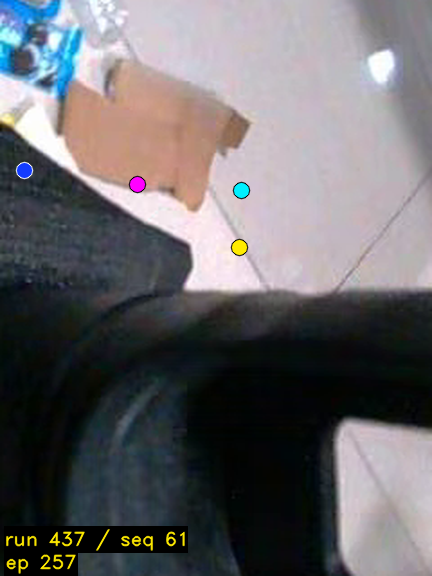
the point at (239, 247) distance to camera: 96.6 cm
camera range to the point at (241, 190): 97.4 cm
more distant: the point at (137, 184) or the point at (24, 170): the point at (137, 184)
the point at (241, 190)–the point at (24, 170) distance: 91.8 cm
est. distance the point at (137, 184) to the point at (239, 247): 17.6 cm
